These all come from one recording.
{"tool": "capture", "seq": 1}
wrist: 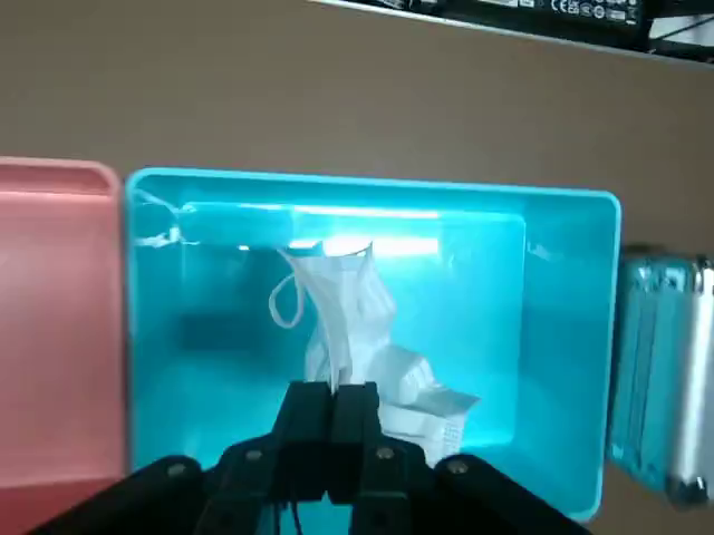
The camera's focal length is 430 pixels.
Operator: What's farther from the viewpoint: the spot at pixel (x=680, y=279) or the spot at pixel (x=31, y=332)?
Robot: the spot at pixel (x=31, y=332)
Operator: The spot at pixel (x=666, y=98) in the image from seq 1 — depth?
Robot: 42.2cm
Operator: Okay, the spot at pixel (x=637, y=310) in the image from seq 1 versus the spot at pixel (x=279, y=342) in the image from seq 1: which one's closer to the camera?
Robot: the spot at pixel (x=637, y=310) in the image from seq 1
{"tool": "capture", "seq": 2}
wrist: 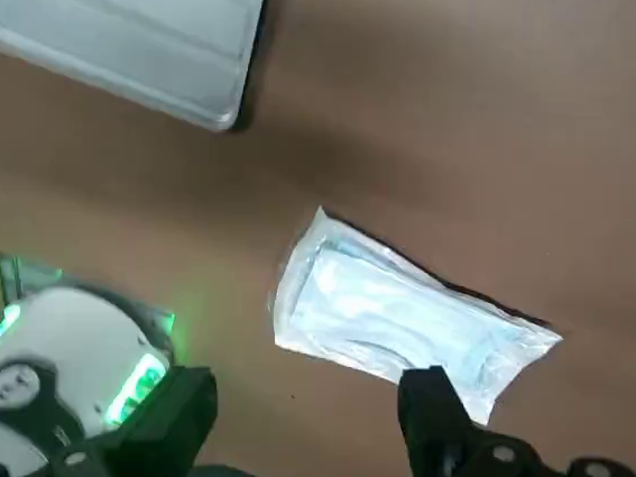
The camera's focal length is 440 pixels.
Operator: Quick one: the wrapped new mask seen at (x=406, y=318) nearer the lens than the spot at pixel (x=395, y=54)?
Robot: no
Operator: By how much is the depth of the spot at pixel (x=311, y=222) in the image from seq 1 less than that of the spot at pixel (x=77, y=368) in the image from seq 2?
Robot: 6.6cm
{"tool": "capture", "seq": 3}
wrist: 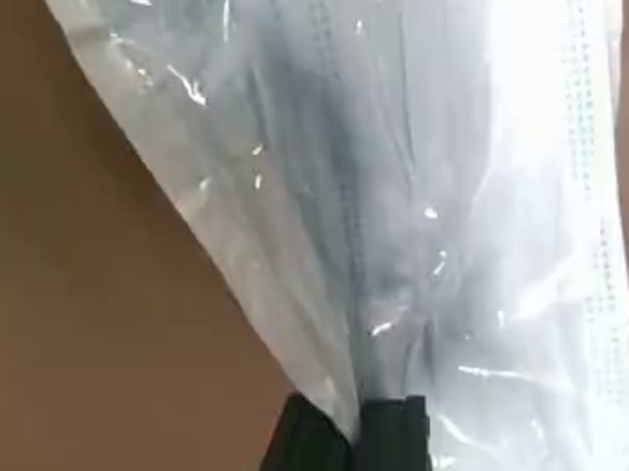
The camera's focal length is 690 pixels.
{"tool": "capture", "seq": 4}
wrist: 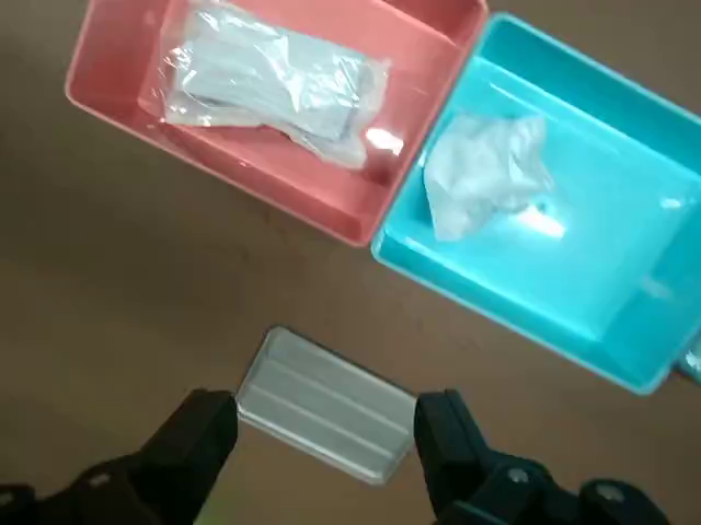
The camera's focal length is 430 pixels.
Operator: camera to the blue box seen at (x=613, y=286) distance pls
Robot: 47.7cm
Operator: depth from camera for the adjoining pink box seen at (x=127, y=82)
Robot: 43.4cm
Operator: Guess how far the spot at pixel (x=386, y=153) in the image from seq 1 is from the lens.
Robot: 36.4cm
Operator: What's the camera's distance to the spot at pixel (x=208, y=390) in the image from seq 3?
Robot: 44.6cm
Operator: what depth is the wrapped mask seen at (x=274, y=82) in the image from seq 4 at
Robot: 45.0cm
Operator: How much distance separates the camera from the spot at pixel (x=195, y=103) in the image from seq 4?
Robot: 46.5cm
